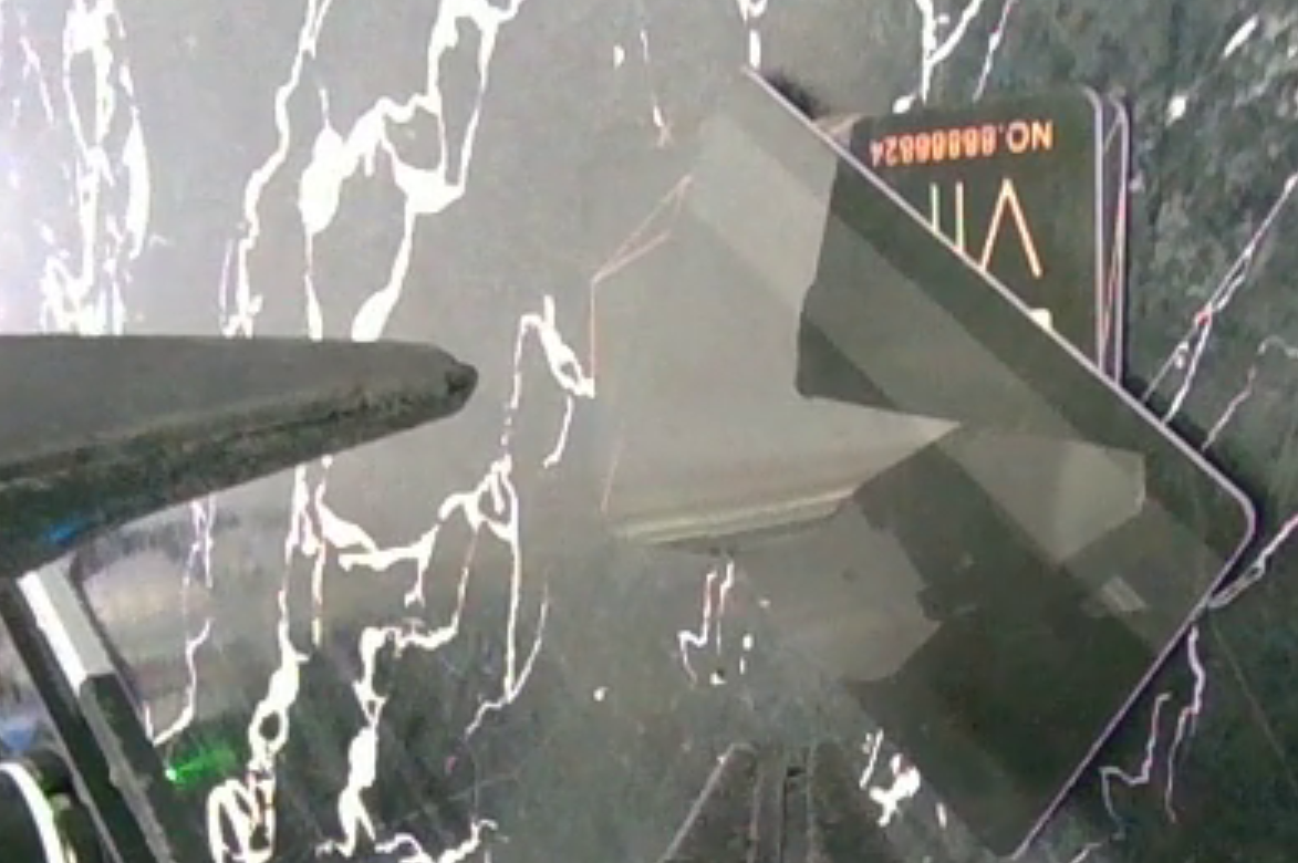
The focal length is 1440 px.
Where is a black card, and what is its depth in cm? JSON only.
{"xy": [990, 167], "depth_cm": 15.1}
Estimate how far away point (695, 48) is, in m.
0.18
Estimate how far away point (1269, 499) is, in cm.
13.7
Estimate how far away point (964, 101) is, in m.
0.15
